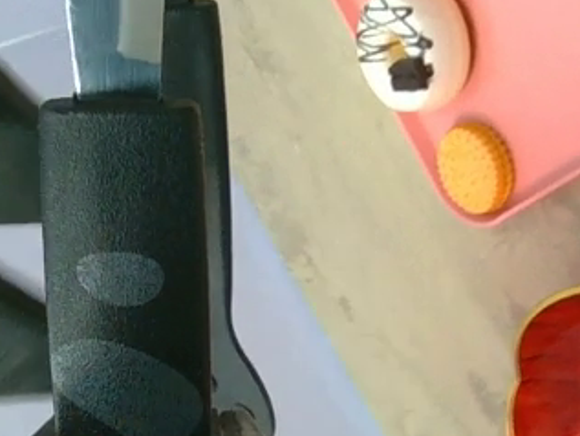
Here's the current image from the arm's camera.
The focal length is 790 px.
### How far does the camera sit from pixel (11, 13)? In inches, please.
31.8 in

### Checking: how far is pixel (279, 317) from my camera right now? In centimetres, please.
75.1 cm

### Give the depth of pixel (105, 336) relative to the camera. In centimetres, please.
10.6 cm

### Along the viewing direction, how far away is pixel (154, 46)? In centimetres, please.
10.3 cm

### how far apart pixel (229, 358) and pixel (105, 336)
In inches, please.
1.7 in

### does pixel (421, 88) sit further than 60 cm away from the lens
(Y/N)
N

